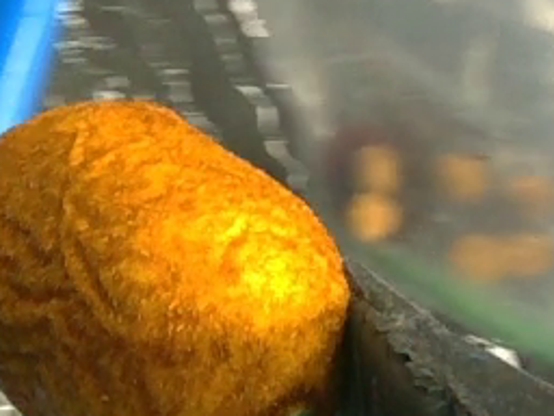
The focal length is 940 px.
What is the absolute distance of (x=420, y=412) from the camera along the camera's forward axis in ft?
0.292

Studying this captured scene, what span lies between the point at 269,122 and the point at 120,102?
0.398 meters

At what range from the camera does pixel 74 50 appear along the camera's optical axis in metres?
0.460

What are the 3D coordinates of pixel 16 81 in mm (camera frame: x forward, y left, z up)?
(301, 87, 42)

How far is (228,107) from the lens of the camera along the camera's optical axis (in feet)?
1.692

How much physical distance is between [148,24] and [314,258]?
1.289 feet

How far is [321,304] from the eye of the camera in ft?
0.389

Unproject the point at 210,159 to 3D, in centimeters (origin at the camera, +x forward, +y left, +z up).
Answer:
(12.7, 0.9, 0.7)

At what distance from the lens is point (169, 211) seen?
0.380 feet

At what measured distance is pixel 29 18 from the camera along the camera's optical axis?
0.308 meters

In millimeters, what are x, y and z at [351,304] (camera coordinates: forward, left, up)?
(121, -9, -12)

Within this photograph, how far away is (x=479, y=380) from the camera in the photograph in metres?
0.094

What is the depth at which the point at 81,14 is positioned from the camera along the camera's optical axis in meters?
0.467

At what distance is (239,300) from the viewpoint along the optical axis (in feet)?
0.367
